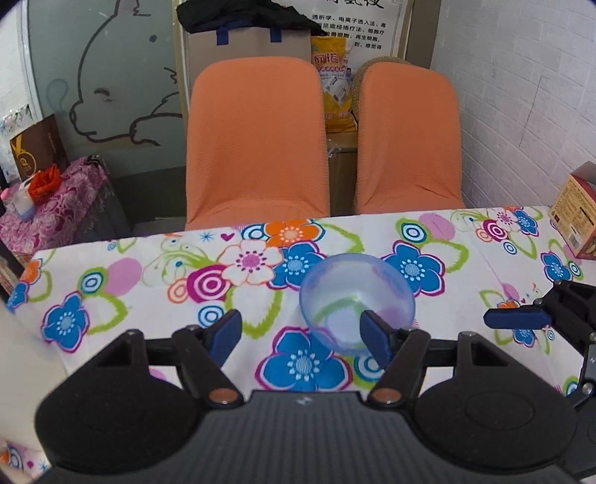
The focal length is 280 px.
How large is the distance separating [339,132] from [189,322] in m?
0.969

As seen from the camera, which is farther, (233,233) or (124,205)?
(124,205)

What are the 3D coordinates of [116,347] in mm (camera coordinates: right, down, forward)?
(-64, 34, 72)

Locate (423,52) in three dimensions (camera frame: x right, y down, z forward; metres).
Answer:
(0.505, -0.853, 0.910)

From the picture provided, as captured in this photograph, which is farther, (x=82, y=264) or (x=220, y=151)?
(x=220, y=151)

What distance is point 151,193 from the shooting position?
4.074 feet

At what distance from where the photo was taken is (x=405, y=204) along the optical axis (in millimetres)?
768

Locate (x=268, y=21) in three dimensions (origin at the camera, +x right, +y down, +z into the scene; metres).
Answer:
(-0.123, -0.701, 0.640)

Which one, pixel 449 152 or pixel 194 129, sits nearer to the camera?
pixel 194 129

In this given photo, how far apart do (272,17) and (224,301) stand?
0.846m

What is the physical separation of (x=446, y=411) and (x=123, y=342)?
0.100 meters

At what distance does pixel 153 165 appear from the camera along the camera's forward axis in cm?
114.8

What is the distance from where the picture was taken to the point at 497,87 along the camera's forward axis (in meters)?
0.637

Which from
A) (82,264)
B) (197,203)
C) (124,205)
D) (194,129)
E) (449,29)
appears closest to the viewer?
(82,264)

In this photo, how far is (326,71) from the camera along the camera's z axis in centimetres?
86.6

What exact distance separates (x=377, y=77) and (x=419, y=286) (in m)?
0.610

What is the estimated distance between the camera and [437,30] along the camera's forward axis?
81.9 cm

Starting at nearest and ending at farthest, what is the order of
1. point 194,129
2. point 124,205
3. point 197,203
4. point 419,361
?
point 419,361, point 194,129, point 197,203, point 124,205

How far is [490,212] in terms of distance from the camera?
0.390 metres

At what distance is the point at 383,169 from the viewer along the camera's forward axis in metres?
0.743

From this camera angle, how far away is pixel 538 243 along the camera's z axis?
343 millimetres

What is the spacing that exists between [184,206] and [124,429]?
146.4 centimetres

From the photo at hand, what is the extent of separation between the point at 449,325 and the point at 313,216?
1.627 ft
